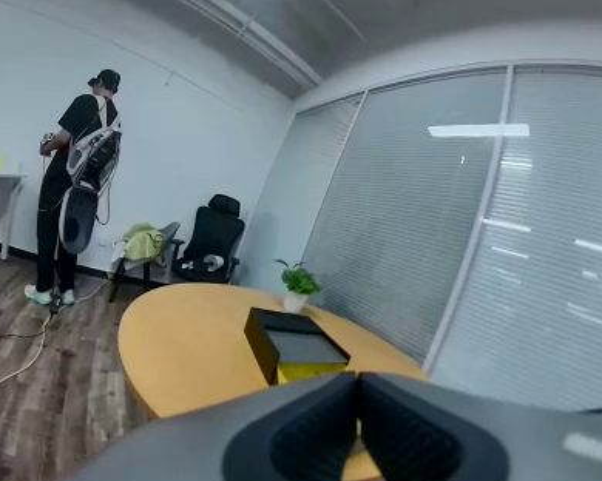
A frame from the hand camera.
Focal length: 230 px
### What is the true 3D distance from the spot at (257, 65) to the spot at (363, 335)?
About 296.8 centimetres.

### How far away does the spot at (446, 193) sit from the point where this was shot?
About 97.6 centimetres.

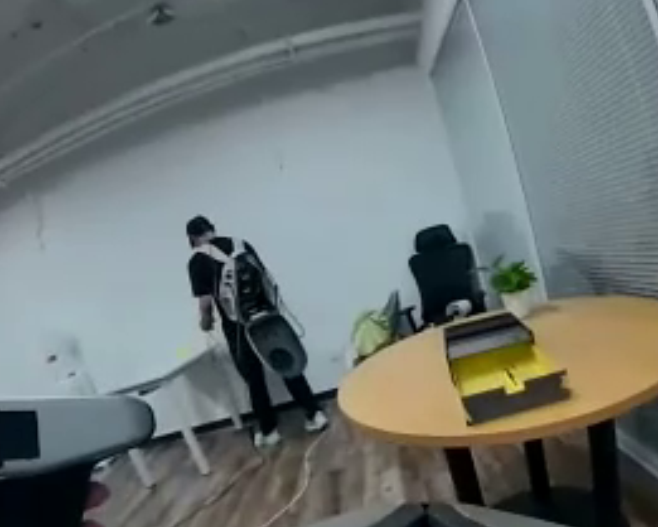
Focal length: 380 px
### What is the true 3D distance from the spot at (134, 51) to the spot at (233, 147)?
About 116.8 centimetres.

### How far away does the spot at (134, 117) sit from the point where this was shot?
About 295.8 centimetres.

